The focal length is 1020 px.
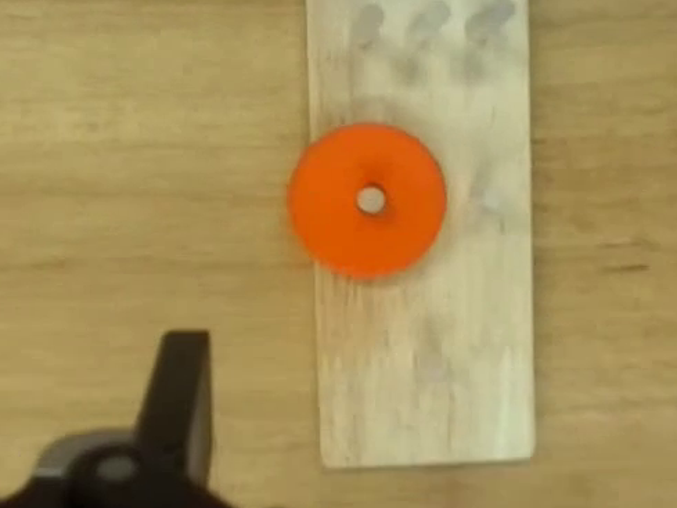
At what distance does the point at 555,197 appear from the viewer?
0.865ft

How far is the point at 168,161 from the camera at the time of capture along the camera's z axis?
0.257 m

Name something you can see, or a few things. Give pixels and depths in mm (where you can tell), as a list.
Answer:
- orange ring [328, 226]
- wooden stand [424, 371]: 257 mm

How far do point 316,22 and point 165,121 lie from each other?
0.149 feet

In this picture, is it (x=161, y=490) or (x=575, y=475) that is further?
(x=575, y=475)

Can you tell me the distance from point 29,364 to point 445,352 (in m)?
0.107

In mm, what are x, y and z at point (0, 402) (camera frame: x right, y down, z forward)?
(-88, 39, 260)

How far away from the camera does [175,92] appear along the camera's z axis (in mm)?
256

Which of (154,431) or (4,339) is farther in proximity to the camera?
(4,339)

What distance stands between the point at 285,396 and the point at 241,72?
0.084m

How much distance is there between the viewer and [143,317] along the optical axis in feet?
0.854

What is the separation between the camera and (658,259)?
0.267m

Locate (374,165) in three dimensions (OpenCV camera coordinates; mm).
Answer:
(8, -21, 245)

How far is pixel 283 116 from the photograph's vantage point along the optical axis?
25.8cm

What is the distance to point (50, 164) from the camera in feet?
0.839

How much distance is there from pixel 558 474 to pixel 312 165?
105mm

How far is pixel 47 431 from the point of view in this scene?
0.262 meters
